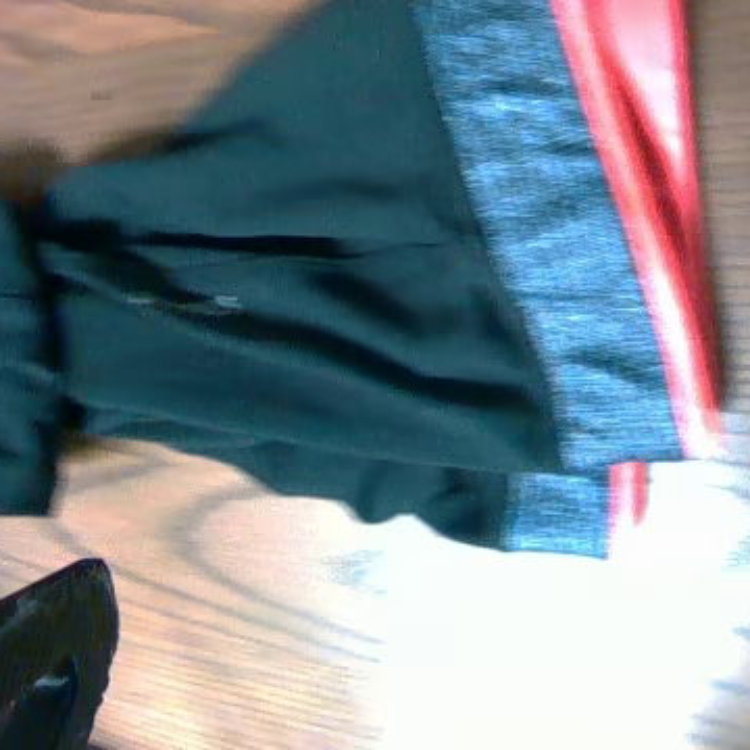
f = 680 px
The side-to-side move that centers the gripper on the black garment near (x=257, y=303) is 7.0 cm left.
